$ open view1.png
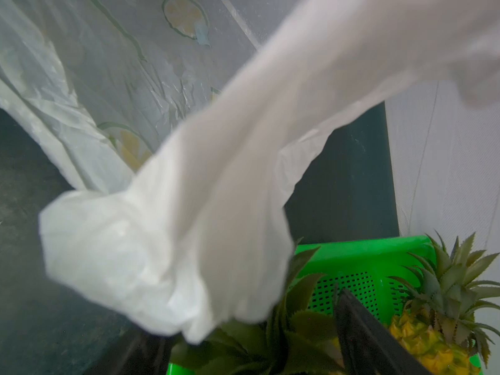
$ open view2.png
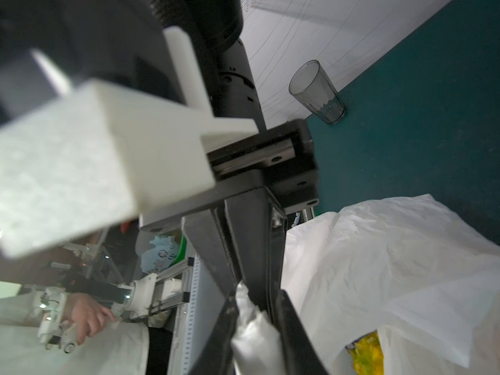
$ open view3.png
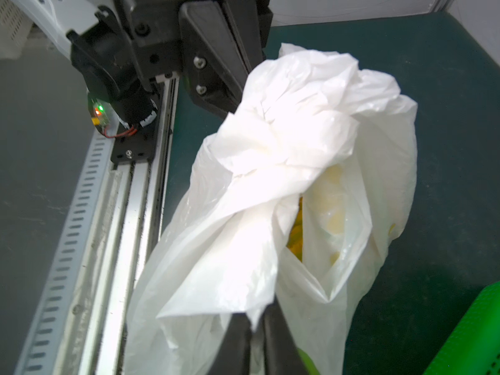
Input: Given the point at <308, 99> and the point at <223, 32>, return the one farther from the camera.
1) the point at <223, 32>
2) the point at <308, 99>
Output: 1
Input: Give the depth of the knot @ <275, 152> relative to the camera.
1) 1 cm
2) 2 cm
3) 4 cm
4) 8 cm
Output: 4
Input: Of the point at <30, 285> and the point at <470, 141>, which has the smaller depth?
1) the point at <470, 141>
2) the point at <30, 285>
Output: 2
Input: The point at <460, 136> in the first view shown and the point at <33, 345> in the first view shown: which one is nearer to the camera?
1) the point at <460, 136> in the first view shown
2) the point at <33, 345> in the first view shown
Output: 2
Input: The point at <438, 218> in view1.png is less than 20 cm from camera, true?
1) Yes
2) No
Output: 2
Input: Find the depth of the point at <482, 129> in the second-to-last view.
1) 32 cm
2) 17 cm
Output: 1
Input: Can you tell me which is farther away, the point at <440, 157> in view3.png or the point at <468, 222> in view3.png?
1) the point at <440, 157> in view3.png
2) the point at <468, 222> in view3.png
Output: 1
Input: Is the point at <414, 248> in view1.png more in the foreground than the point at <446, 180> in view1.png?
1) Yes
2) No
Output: 1
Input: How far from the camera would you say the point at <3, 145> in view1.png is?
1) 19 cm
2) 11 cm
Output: 1
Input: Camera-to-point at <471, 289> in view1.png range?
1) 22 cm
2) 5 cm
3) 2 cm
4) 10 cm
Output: 1
